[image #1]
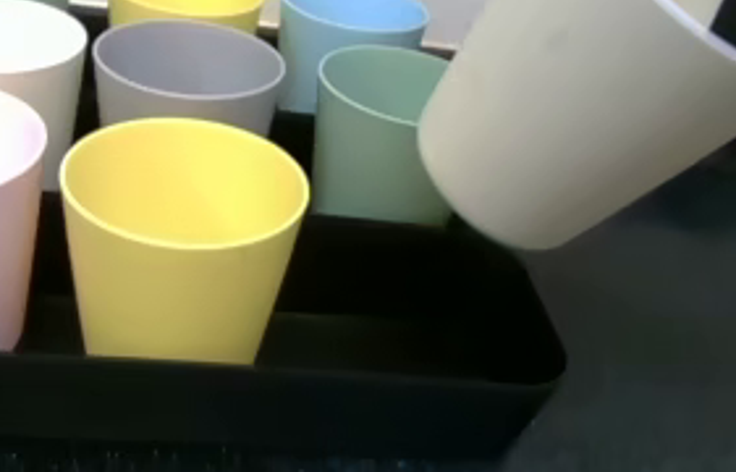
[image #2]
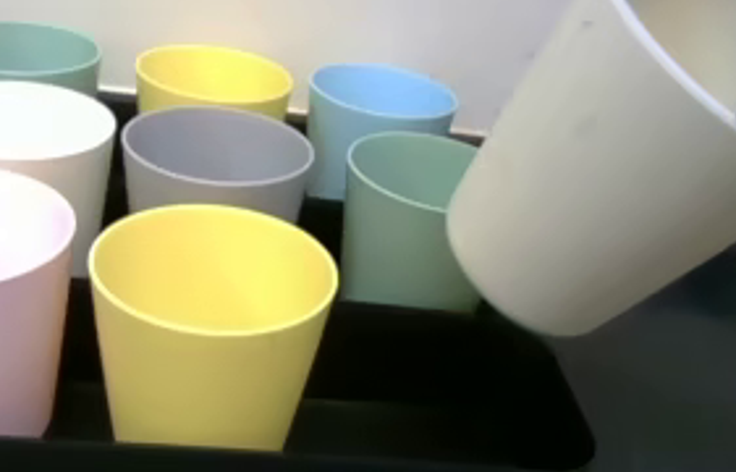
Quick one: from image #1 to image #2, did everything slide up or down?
Down
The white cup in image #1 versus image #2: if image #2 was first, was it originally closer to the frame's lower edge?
Yes
